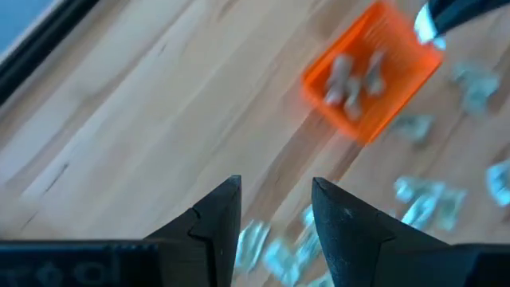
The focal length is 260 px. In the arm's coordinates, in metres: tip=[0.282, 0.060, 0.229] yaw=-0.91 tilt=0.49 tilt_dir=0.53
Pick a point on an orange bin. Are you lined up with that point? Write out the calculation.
Orange bin: at (381, 32)
Going straight down, the gripper lands at: (252, 185)
Gap right in the picture ≈ 0.171 m
Gap up in the picture ≈ 0.204 m
Picture right, in the arm's axes = (cos(yaw), sin(yaw)) = (cos(-0.91), sin(-0.91)) = (0.614, -0.790)
Picture up, in the arm's axes = (-sin(yaw), cos(yaw)) = (0.790, 0.614)
Move = gap right * picture right + gap up * picture up = 0.171 * (0.614, -0.790) + 0.204 * (0.790, 0.614) = (0.266, -0.010) m
Target = tip + move = (0.282, 0.060) + (0.266, -0.010) = (0.548, 0.050) m
Distance to move = sqrt(0.266^2 + (-0.010)^2) = 0.266 m
Lined up (within 0.02 m)? 0.266 >= 0.02, so no
